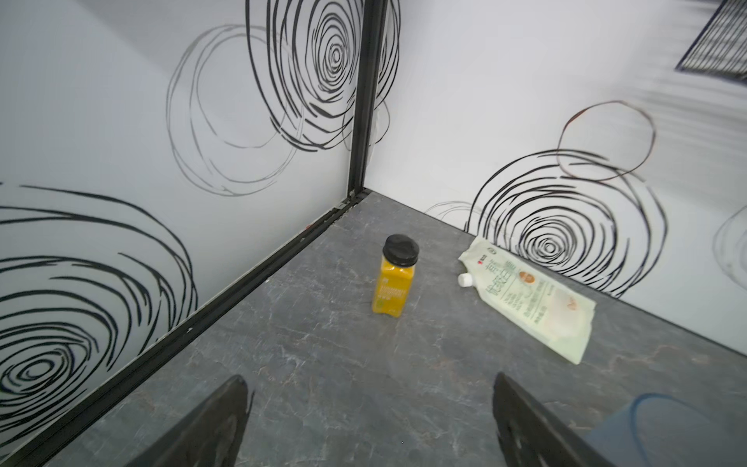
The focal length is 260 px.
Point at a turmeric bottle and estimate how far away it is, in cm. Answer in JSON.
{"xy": [400, 247], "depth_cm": 31.0}
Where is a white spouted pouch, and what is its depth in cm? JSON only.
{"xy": [543, 307], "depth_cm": 40.2}
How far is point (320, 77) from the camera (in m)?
0.42
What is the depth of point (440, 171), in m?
0.57
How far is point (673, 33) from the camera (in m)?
0.34
